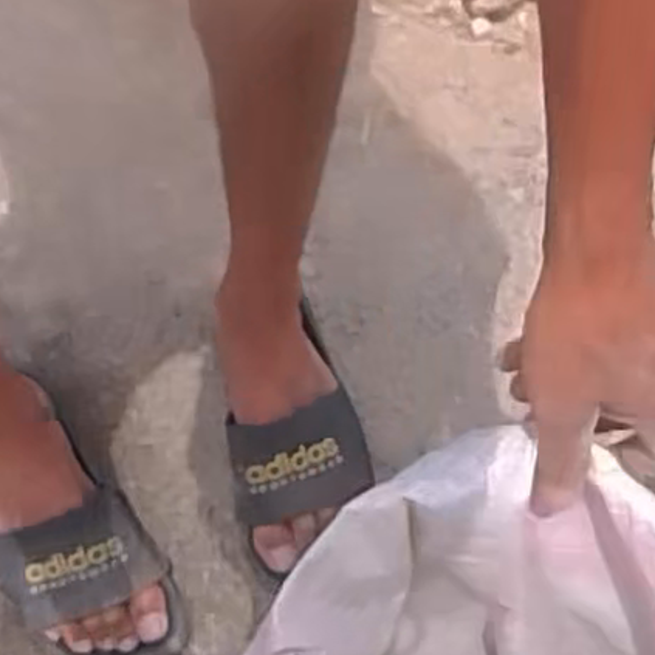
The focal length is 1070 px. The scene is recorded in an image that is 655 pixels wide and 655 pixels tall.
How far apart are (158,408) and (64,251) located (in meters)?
0.147

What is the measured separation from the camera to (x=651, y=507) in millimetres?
448

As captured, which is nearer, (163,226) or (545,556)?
(545,556)

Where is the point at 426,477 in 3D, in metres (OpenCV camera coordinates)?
(0.043, 0.065, 0.456)

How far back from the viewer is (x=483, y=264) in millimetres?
918

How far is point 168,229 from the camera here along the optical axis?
915mm

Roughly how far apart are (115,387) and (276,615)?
1.411 ft

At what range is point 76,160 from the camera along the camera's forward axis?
0.921m

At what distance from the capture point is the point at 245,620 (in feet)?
2.543

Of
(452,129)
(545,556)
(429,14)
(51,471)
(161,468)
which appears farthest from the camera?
(429,14)

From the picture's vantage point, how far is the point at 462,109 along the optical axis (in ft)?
3.386

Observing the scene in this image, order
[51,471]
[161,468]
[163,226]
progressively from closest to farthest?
1. [51,471]
2. [161,468]
3. [163,226]

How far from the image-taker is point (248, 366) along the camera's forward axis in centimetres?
73.1

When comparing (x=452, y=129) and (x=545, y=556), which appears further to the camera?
(x=452, y=129)

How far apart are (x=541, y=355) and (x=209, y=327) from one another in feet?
1.596

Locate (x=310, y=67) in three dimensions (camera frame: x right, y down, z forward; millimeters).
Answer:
(-7, -129, 564)

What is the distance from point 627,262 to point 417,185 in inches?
22.24

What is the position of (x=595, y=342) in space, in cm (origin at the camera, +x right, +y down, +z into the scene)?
(10.4, 0.6, 41.1)

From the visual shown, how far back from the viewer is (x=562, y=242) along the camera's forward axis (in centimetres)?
39.0

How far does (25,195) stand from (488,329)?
0.386 meters

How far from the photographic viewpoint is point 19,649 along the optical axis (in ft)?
2.441

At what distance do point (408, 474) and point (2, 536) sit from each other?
1.318 feet
